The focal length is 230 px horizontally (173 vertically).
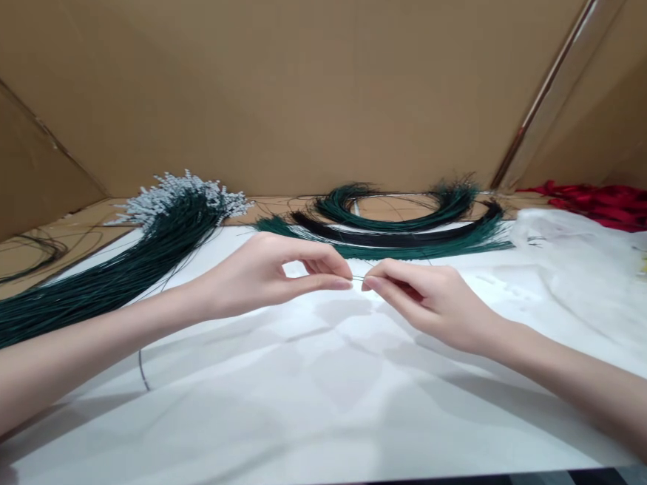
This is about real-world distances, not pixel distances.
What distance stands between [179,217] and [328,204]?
0.877ft

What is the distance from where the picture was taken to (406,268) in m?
0.170

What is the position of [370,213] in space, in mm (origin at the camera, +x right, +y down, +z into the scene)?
(101, -83, 495)

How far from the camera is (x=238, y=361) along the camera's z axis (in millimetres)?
223

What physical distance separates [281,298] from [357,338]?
123mm

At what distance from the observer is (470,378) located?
18.1 centimetres

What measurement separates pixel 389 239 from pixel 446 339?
0.847 ft

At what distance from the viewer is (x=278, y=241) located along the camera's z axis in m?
0.160

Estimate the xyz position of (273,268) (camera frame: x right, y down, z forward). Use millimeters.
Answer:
(-33, 24, 161)

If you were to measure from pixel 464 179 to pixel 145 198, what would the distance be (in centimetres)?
66.0

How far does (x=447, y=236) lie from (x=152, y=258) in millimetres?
452

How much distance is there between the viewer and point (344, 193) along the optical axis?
51.5cm

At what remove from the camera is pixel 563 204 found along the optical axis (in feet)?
1.515

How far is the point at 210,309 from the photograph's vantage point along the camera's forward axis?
0.157 m

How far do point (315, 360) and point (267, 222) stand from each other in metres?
0.338

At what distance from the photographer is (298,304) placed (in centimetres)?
27.8

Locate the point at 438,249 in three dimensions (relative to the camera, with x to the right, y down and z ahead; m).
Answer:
(0.182, 0.015, 0.349)

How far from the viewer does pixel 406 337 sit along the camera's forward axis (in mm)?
226
